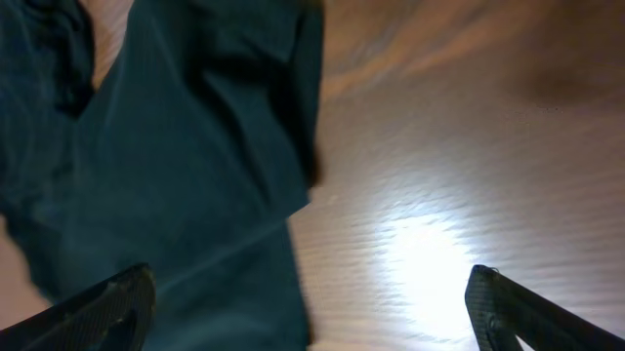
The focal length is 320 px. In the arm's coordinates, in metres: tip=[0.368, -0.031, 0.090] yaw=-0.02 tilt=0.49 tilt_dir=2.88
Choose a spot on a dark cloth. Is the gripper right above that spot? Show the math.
Dark cloth: pixel (157, 167)
Going straight down, the gripper lands at: (394, 186)
Error right in the image ≈ -0.200 m
Error up in the image ≈ -0.016 m (as if seen from straight overhead; perspective puts the point's pixel above the landing spot)
Image right, in the arm's axes = (cos(yaw), sin(yaw)) = (cos(-0.02), sin(-0.02)) = (1.000, -0.020)
Image up, in the arm's axes = (-sin(yaw), cos(yaw)) = (0.020, 1.000)
Move = error right · image right + error up · image up = -0.200 · (1.000, -0.020) + (-0.016) · (0.020, 1.000) = (-0.200, -0.012) m
Target = tip + move = (0.368, -0.031) + (-0.200, -0.012) = (0.168, -0.043) m
Length of the move = √((-0.200)² + (-0.012)²) = 0.200 m
Lined up (within 0.02 m)? 0.200 ≥ 0.02, so no
